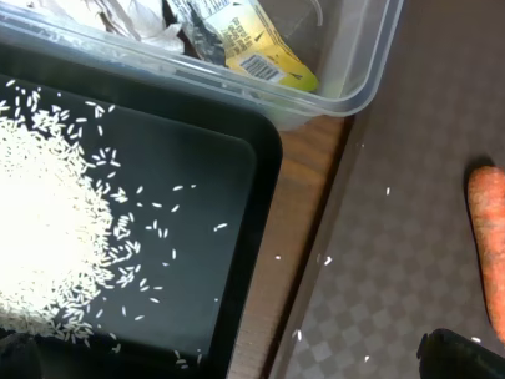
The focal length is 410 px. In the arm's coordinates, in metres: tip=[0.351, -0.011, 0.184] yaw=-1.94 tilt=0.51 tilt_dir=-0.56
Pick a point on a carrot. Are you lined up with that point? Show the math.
Carrot: pixel (489, 182)
Where the gripper would land: (197, 268)
Offset right in the picture ≈ 0.201 m
Offset up in the picture ≈ 0.063 m
Picture right, in the arm's axes = (cos(yaw), sin(yaw)) = (cos(-1.94), sin(-1.94)) = (-0.361, -0.933)
Picture up, in the arm's axes = (-sin(yaw), cos(yaw)) = (0.933, -0.361)
Move = offset right × picture right + offset up × picture up = 0.201 × (-0.361, -0.933) + 0.063 × (0.933, -0.361) = (-0.014, -0.210) m
Target = tip + move = (0.351, -0.011) + (-0.014, -0.210) = (0.337, -0.221) m
Distance to move = √((-0.014)² + (-0.210)²) = 0.210 m
Lined up (within 0.02 m)? 0.210 ≥ 0.02, so no
